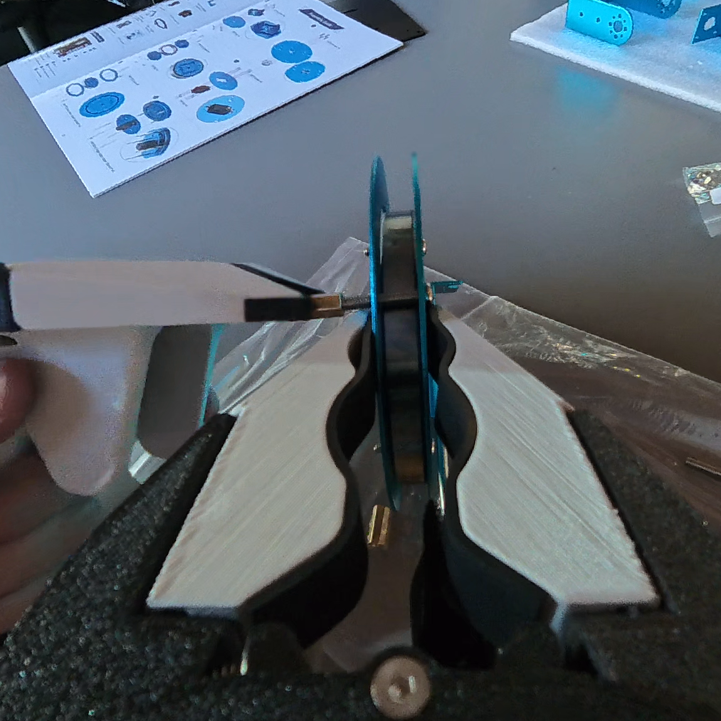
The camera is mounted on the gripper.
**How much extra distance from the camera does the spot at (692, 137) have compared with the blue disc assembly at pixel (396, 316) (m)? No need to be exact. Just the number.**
0.18

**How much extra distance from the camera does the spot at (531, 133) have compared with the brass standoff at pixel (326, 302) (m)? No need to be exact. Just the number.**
0.21

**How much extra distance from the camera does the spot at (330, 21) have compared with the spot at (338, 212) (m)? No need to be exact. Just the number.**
0.16

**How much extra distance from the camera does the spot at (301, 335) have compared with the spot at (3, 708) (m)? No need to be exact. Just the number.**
0.22

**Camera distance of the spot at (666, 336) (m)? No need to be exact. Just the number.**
0.23

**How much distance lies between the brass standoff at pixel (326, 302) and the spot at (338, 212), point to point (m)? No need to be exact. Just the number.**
0.21

